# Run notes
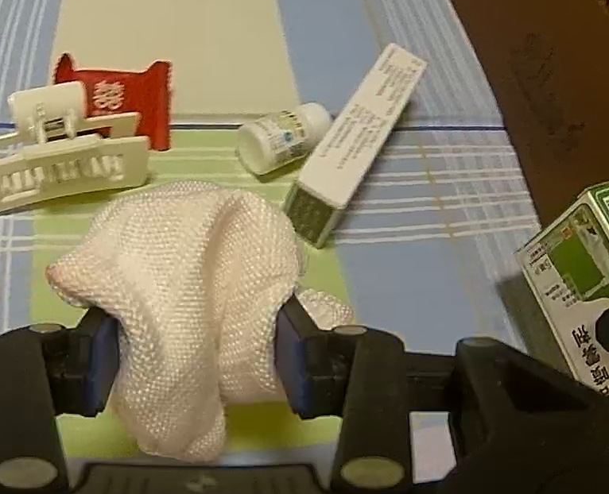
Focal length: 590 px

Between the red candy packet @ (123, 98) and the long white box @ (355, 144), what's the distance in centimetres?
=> 11.9 centimeters.
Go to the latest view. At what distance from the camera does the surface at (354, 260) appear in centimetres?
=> 30.1 centimeters.
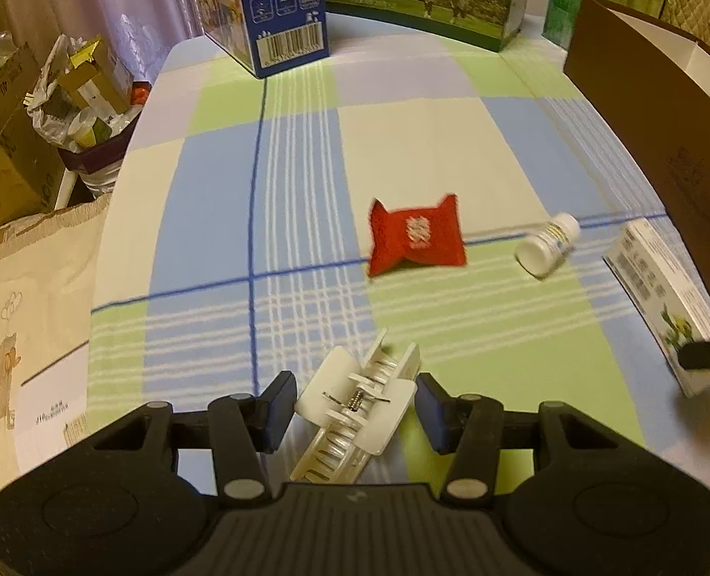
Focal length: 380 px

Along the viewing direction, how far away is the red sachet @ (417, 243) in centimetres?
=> 22.8 centimeters.
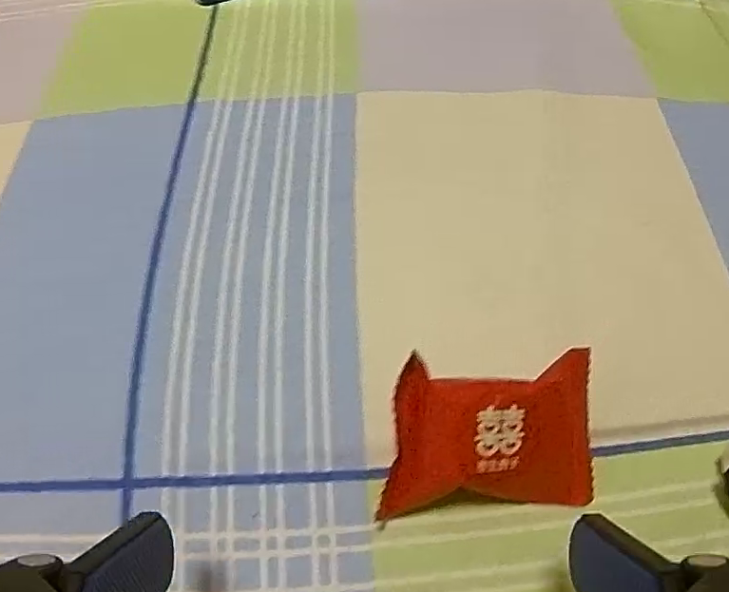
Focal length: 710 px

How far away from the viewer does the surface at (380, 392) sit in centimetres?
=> 22.1 centimeters.
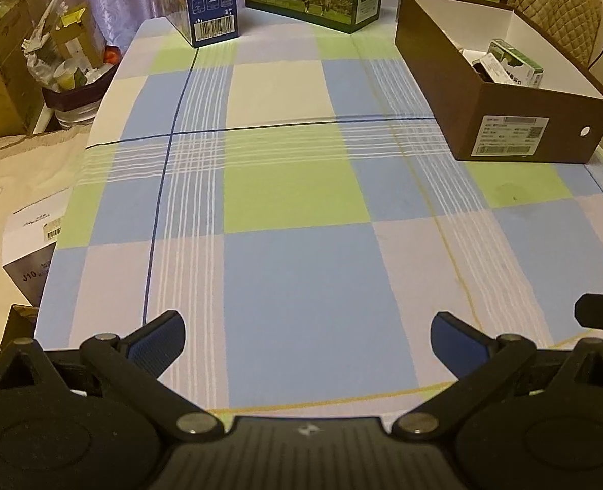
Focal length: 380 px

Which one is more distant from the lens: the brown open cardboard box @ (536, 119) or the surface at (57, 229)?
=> The surface at (57, 229).
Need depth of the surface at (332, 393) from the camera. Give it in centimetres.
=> 27.9 centimeters.
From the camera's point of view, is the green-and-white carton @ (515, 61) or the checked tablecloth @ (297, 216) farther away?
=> The green-and-white carton.
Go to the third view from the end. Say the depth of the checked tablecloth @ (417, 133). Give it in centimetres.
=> 30.8 centimeters.
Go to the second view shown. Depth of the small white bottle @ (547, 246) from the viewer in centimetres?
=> 21.9 centimeters.
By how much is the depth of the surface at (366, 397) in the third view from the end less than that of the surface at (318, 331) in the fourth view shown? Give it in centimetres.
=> 16.1 centimeters.
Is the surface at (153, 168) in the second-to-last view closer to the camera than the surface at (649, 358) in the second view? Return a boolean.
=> False
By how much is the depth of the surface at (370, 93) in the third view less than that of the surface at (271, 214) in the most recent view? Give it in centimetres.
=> 7.9 centimeters.
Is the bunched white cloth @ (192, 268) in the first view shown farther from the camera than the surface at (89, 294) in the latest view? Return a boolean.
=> False
